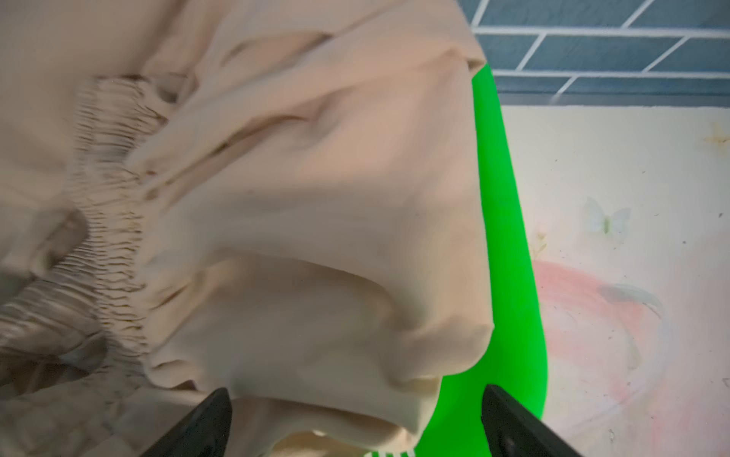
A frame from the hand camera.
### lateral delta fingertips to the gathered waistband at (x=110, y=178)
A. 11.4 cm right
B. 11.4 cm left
B. 11.4 cm left

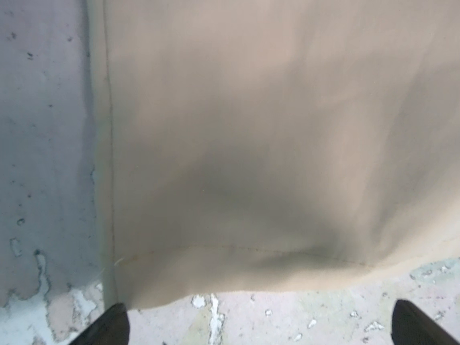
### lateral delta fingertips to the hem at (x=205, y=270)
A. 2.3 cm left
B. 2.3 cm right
A. 2.3 cm left

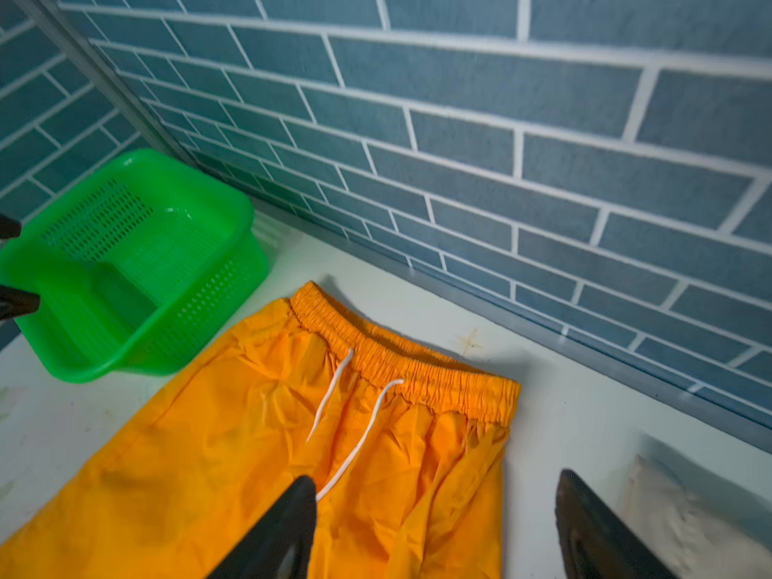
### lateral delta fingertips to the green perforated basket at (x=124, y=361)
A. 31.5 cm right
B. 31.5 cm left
B. 31.5 cm left

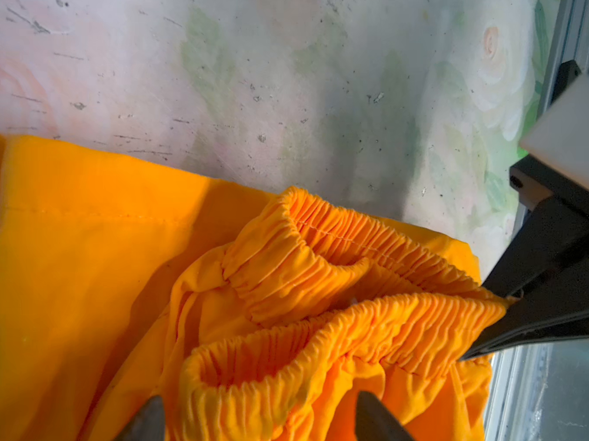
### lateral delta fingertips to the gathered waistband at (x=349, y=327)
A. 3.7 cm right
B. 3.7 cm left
A. 3.7 cm right

